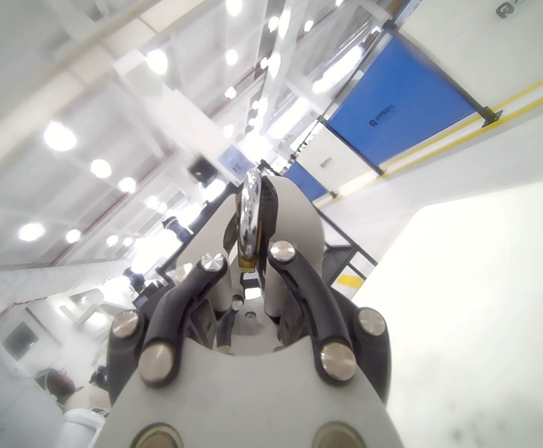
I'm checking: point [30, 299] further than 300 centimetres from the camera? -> Yes
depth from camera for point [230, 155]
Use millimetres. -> Roughly 3454 millimetres
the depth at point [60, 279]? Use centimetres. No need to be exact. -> Roughly 447 centimetres
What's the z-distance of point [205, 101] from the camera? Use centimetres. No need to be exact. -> Roughly 446 centimetres
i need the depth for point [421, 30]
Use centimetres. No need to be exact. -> Roughly 169 centimetres
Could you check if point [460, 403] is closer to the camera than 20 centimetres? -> No
